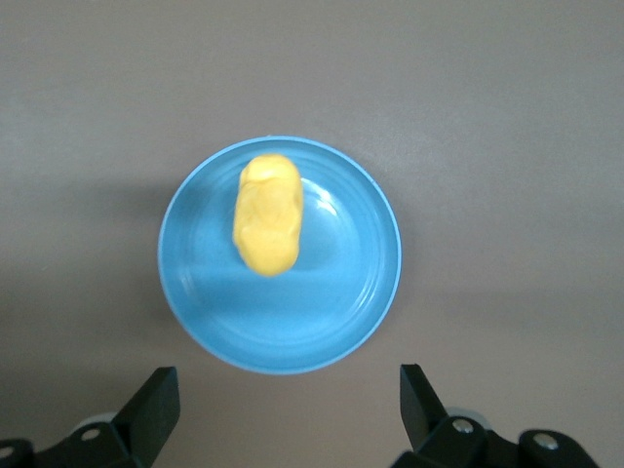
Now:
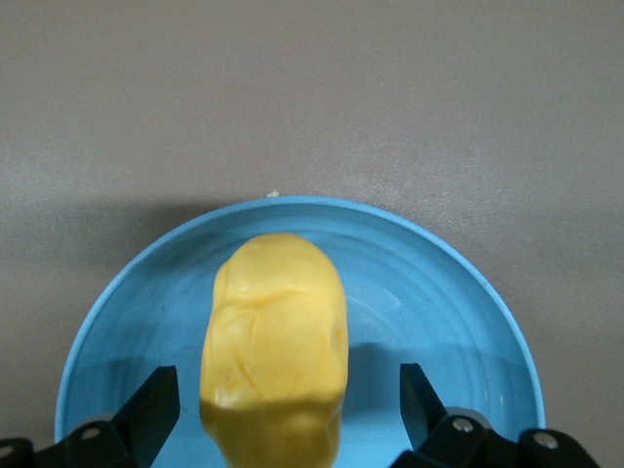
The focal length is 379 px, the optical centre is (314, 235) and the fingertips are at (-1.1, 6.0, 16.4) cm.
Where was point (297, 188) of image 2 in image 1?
[281, 132]
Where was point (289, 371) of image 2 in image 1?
[274, 212]
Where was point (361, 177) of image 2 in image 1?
[315, 128]
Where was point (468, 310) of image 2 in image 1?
[369, 199]
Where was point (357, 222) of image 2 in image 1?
[311, 151]
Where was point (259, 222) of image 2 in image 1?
[261, 150]
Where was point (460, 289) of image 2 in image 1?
[364, 187]
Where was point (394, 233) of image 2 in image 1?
[330, 157]
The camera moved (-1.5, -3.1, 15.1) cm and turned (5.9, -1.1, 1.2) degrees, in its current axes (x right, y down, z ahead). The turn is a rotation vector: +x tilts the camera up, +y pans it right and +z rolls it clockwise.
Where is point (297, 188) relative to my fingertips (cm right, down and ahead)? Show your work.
Same point in image 1: (281, 132)
Lens distortion: small, but the shift is too small to rely on once the turn is undone
Estimated depth: about 17.1 cm
Right of the camera = (x - centre x) * depth / focal length = (297 - 314) * 17.1 / 379 = -0.8 cm
Down from the camera = (y - centre y) * depth / focal length = (188 - 235) * 17.1 / 379 = -2.1 cm
Offset = (right, down, depth) - fingertips = (-0.8, -2.1, 17.1) - (-1.1, 6.0, 16.4) = (0.3, -8.1, 0.7) cm
Between the fingers? no
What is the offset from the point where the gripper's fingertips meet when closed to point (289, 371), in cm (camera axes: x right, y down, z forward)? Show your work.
Same point in image 1: (274, 212)
Lens distortion: small
Without the rotation = (274, 212) rotated by (-5.9, 1.1, -1.2) degrees = (281, 252)
Parallax in y = 252 - 371 = -119 px
Pixels from centre = 252 - 235 = 17 px
Depth = (focal length * move down - pixels from centre * move ahead) / parallax = (379 * (-3.1) - 17 * 15.1) / (-119) = (-1174.9 - 256.7) / (-119) = -1431.6 / (-119) = 12.0 cm
Right of the camera = (x - centre x) * depth / focal length = (289 - 314) * 12.0 / 379 = -0.8 cm
Down from the camera = (y - centre y) * depth / focal length = (371 - 235) * 12.0 / 379 = 4.3 cm
Offset = (right, down, depth) - fingertips = (-0.8, 4.3, 12.0) - (-1.1, 6.0, 16.4) = (0.3, -1.7, -4.4) cm
Between the fingers? no
